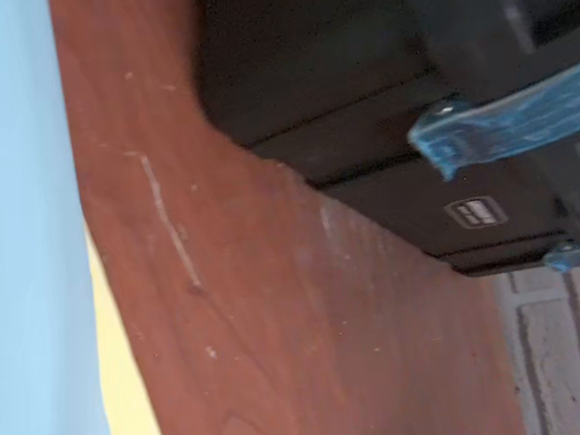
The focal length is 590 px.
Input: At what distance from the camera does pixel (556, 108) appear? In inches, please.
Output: 10.3 inches
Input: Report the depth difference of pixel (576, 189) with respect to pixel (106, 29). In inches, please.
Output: 5.3 inches
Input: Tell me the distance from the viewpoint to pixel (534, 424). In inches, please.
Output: 27.5 inches
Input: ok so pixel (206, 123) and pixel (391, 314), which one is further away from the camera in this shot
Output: pixel (391, 314)
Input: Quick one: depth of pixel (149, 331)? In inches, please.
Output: 8.0 inches
